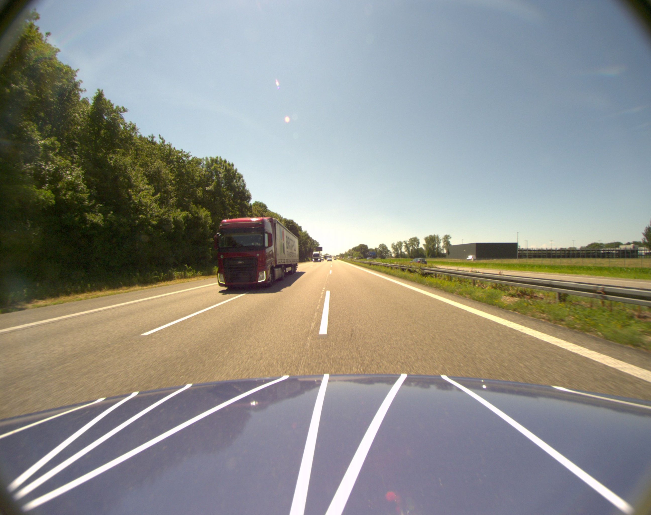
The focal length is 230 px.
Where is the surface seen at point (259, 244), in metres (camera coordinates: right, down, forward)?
(-3.65, -0.82, 12.32)

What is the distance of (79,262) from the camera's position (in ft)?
45.0

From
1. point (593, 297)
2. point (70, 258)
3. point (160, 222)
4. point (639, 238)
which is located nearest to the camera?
point (593, 297)

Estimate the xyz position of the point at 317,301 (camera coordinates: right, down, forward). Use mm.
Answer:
(-356, 1567, 8769)

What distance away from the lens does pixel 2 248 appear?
983cm

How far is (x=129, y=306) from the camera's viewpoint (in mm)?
8753

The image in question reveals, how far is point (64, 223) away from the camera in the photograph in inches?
476

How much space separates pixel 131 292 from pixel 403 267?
62.7ft

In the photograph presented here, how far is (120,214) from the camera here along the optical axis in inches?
648

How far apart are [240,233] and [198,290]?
4.23m

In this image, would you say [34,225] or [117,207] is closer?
[34,225]

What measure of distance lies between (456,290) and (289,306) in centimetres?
711

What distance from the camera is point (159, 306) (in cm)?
848

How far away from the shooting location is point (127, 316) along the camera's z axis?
7.15 m

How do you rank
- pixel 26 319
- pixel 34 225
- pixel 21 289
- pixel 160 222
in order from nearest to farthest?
1. pixel 26 319
2. pixel 21 289
3. pixel 34 225
4. pixel 160 222

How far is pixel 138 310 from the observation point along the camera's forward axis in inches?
309

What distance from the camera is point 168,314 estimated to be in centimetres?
729

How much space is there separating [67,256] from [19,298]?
434 cm

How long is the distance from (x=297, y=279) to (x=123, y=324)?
11.6 m

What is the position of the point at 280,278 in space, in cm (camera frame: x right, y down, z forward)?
(-304, 119, 1501)

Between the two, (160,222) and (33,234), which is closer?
(33,234)

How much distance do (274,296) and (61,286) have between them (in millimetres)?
12344

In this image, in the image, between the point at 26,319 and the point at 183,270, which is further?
the point at 183,270
